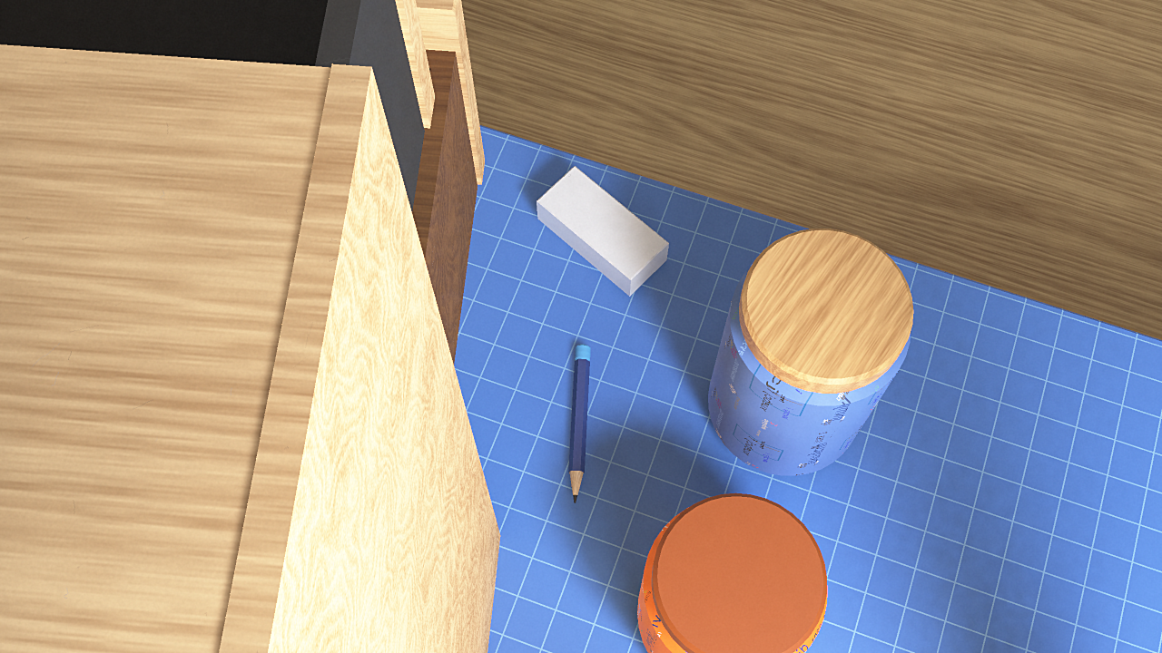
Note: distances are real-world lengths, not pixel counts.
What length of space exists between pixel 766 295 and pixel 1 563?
0.37 metres

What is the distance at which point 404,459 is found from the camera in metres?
0.33

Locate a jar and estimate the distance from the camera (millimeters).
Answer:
[808, 350], 530 millimeters

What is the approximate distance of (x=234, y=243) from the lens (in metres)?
0.24

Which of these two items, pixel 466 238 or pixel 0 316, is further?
pixel 466 238

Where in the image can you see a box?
[602, 230]

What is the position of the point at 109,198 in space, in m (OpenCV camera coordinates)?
(-0.092, -0.025, 0.245)

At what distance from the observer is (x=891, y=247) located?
152.6 centimetres

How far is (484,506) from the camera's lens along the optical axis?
54.6 cm

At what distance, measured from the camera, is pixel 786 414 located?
561 mm

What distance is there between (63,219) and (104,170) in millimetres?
13

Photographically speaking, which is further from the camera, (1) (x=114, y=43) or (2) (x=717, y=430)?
(2) (x=717, y=430)

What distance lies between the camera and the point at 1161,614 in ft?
2.04

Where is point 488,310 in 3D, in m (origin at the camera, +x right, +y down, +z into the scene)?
(-0.050, -0.009, 0.686)

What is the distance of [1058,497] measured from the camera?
64.4 cm

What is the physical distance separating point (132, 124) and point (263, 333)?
5.5 cm

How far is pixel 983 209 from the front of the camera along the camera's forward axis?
1546mm

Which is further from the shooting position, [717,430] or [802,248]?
[717,430]

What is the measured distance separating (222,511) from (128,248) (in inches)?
2.25
